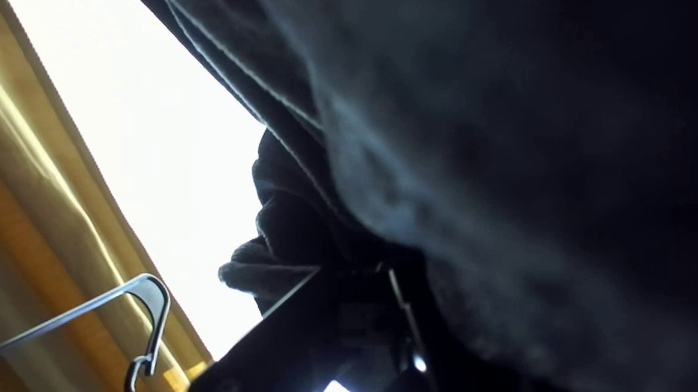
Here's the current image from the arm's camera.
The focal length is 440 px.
Is point <86, 369> nearer the camera than point <100, 23>, or is it the reverse? Answer in a sentence.
Answer: I'd say point <86, 369>.
depth check: point <62, 187> beyond point <166, 245>?
Answer: no
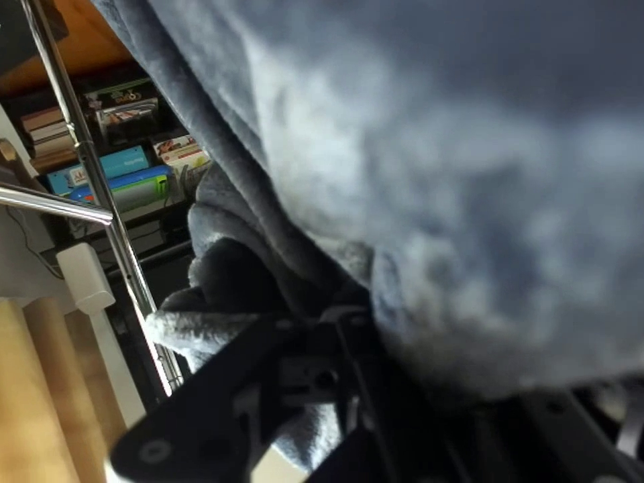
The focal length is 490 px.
Is point <1, 392> nearer the camera than point <23, 50>, or is it the reverse? Answer in a sentence.
Answer: I'd say point <23, 50>.
